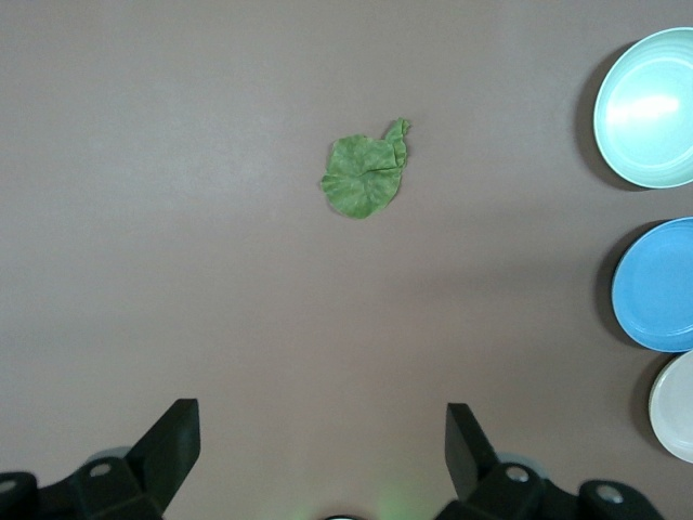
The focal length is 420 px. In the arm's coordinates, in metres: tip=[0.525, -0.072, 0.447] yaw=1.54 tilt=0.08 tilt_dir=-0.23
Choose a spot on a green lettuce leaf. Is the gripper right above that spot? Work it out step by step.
Green lettuce leaf: pixel (360, 184)
Going straight down, the gripper lands at: (347, 255)
Error right in the image ≈ 0.019 m
Error up in the image ≈ 0.101 m
Image right, in the arm's axes = (cos(yaw), sin(yaw)) = (cos(1.54), sin(1.54)) = (0.031, 1.000)
Image up, in the arm's axes = (-sin(yaw), cos(yaw)) = (-1.000, 0.031)
Move = error right × image right + error up × image up = 0.019 × (0.031, 1.000) + 0.101 × (-1.000, 0.031) = (-0.100, 0.022) m
New position = tip + move = (0.525, -0.072) + (-0.100, 0.022) = (0.425, -0.050) m
Distance to move = √((-0.100)² + 0.022²) = 0.102 m
Lined up (within 0.02 m)? 0.102 ≥ 0.02, so no
